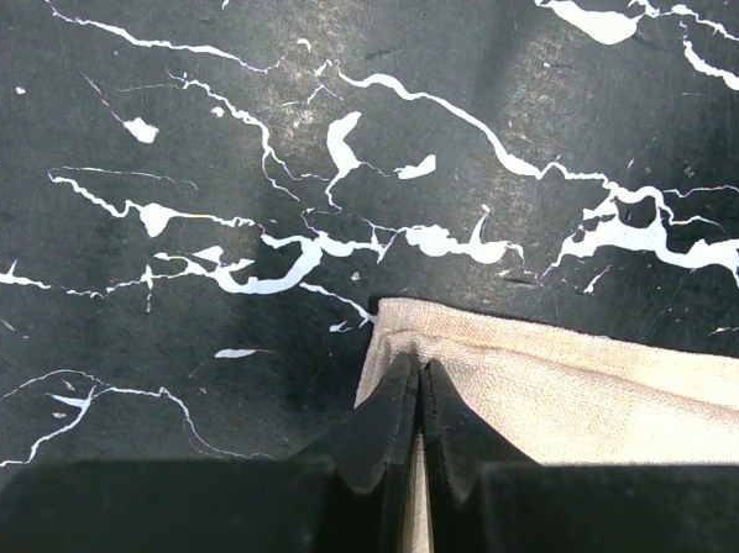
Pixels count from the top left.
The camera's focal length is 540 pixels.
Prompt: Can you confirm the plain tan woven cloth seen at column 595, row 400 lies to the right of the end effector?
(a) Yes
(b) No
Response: a

